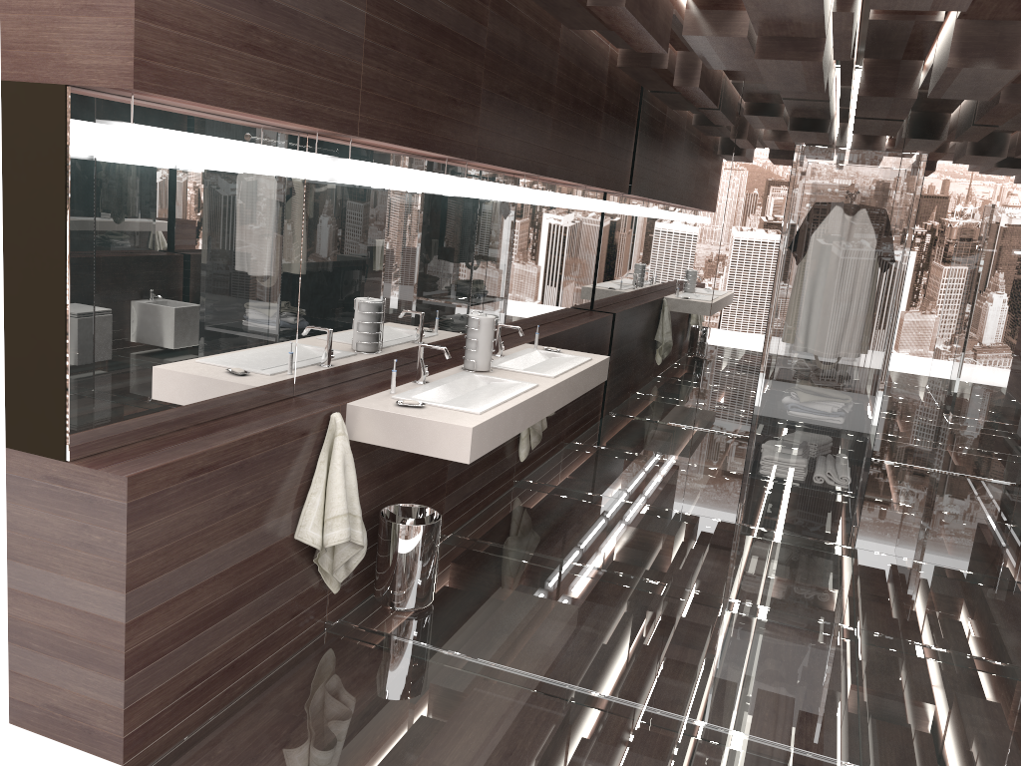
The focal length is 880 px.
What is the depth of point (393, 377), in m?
3.368
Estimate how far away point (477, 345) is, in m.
3.948
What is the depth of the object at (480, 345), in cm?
401.0
